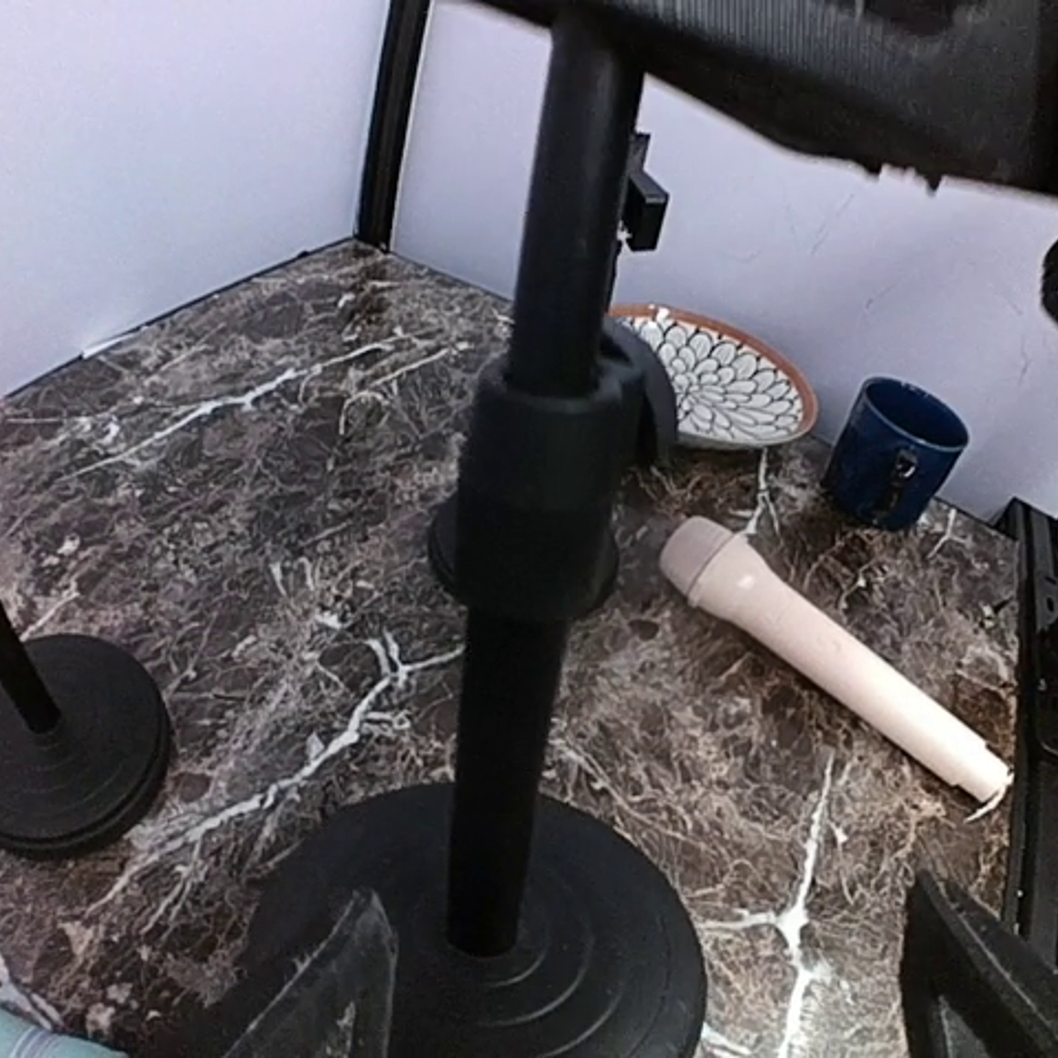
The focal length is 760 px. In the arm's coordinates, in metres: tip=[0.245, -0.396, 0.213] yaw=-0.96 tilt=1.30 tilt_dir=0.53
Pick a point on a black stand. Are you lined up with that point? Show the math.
Black stand: pixel (58, 737)
Going straight down, the gripper lands: below the image
Gap right in the image ≈ -0.206 m
Gap up in the image ≈ 0.099 m
Image right, in the arm's axes = (cos(yaw), sin(yaw)) = (cos(-0.96), sin(-0.96)) = (0.574, -0.819)
Image up, in the arm's axes = (-sin(yaw), cos(yaw)) = (0.819, 0.574)
Move = gap right × image right + gap up × image up = -0.206 × (0.574, -0.819) + 0.099 × (0.819, 0.574) = (-0.037, 0.226) m
Target = tip + move = (0.245, -0.396) + (-0.037, 0.226) = (0.208, -0.170) m
Distance to move = √((-0.037)² + 0.226²) = 0.229 m
Lined up (within 0.02 m)? 0.229 ≥ 0.02, so no
